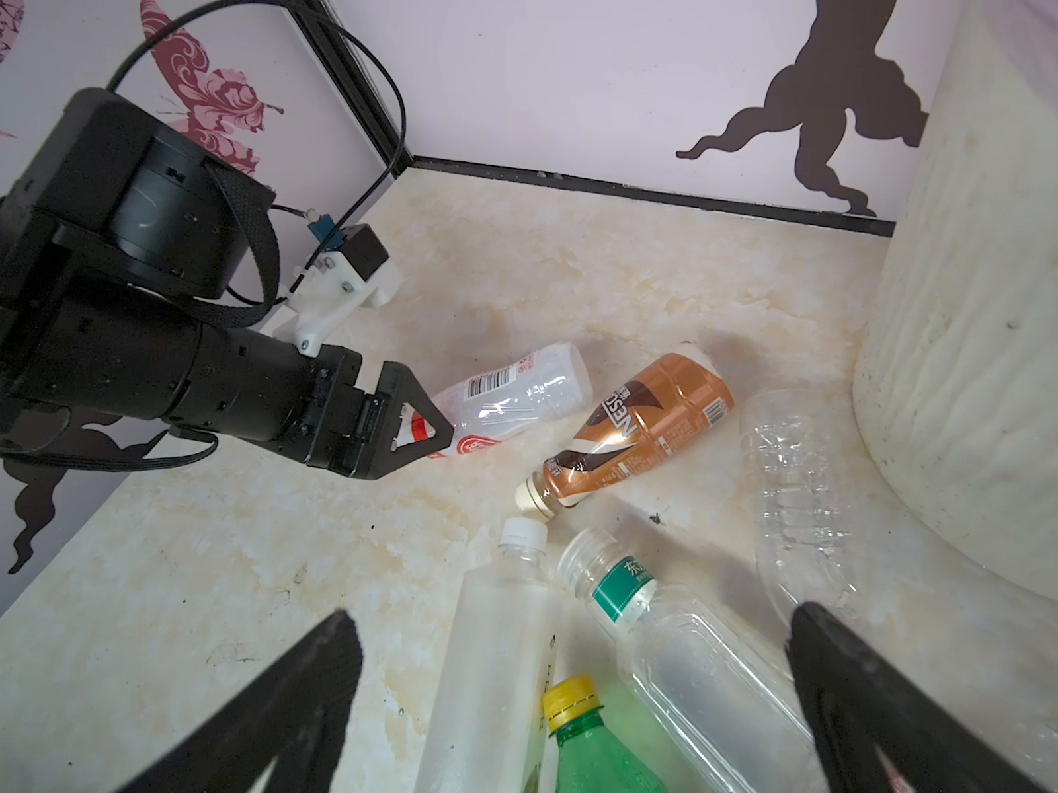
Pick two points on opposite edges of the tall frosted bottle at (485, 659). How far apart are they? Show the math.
Real span ≈ 6.0 cm
Edge pixels: (446, 650), (550, 674)
Span in pixels = √((550 − 446)² + (674 − 650)²) = 107 px
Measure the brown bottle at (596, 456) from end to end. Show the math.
Real span ≈ 16.0 cm
Edge pixels: (522, 512), (715, 370)
Span in pixels = √((715 − 522)² + (512 − 370)²) = 240 px
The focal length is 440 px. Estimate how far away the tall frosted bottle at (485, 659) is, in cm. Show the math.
Distance = focal length × real span / span in pixels = 440 × 6.0 / 107 = 24.7 cm
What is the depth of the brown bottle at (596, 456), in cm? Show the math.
Distance = focal length × real span / span in pixels = 440 × 16.0 / 240 = 29.3 cm
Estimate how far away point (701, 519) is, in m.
0.306
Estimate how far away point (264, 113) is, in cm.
55.8
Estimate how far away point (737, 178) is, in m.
0.459
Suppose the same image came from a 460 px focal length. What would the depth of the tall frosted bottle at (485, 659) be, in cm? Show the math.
Distance = focal length × real span / span in pixels = 460 × 6.0 / 107 = 25.8 cm
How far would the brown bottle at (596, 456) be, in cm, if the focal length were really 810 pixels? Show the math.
Distance = focal length × real span / span in pixels = 810 × 16.0 / 240 = 54.0 cm
